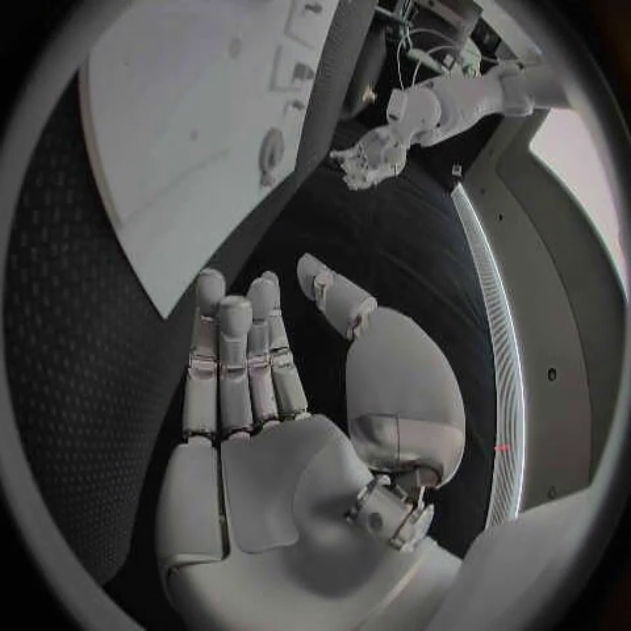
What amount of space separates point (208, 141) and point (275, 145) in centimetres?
13.6

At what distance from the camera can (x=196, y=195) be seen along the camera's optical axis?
14.8 cm

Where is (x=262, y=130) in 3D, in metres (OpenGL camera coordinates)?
(-0.070, 0.211, -0.195)

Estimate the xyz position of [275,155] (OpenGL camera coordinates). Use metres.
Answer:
(-0.057, 0.202, -0.235)

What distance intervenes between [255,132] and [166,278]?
188 millimetres

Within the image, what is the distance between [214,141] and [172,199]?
6.3cm

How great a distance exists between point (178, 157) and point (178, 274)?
0.357 feet

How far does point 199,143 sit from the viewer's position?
0.113 metres

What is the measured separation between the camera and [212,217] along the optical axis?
0.193m

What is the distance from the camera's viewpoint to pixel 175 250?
0.503ft

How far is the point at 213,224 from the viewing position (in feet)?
0.664

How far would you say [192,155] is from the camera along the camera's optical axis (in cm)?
11.4

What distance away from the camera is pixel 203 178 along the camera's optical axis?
14.4 cm

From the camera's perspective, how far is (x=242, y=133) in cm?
16.2

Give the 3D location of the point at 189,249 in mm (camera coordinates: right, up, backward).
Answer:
(-144, 63, -177)

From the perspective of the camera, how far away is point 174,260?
0.517 ft
